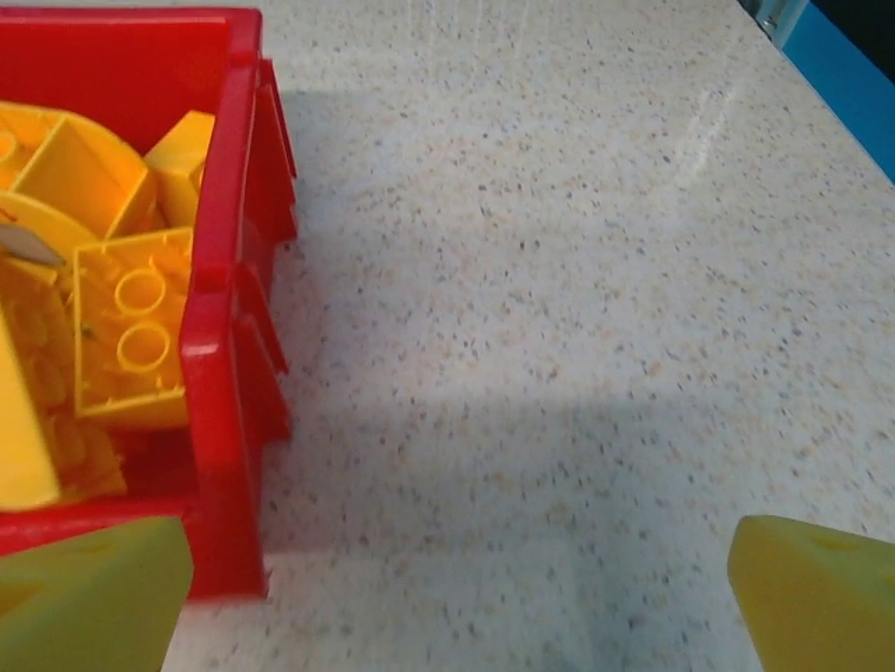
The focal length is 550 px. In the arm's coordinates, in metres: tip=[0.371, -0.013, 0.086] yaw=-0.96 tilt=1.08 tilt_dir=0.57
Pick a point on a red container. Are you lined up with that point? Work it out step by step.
Red container: pixel (129, 69)
Going straight down, the gripper lands at: (438, 618)
Offset right in the picture ≈ -0.111 m
Offset up in the picture ≈ 0.159 m
Picture right, in the arm's axes = (cos(yaw), sin(yaw)) = (cos(-0.96), sin(-0.96)) = (0.574, -0.819)
Picture up, in the arm's axes = (-sin(yaw), cos(yaw)) = (0.819, 0.574)
Move = offset right × picture right + offset up × picture up = -0.111 × (0.574, -0.819) + 0.159 × (0.819, 0.574) = (0.067, 0.182) m
New position = tip + move = (0.371, -0.013) + (0.067, 0.182) = (0.438, 0.169) m
Length of the move = √(0.067² + 0.182²) = 0.194 m
Lined up (within 0.02 m)? 0.194 ≥ 0.02, so no
